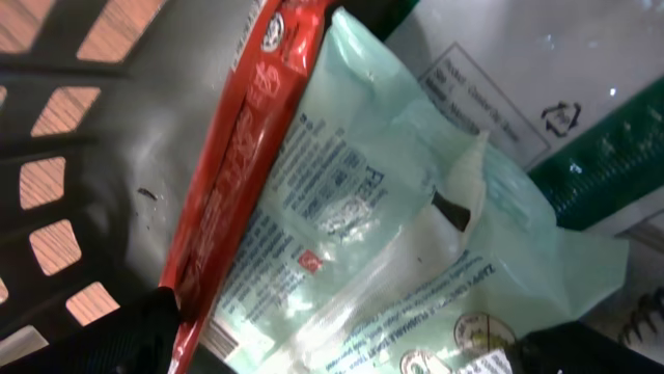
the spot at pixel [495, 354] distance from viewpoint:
78 millimeters.
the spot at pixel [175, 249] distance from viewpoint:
101 millimeters.
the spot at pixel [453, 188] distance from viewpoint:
70 millimeters.
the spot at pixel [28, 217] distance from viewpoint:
107 millimeters.
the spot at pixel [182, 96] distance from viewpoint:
106 millimeters.
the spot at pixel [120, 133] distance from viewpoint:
114 millimeters.
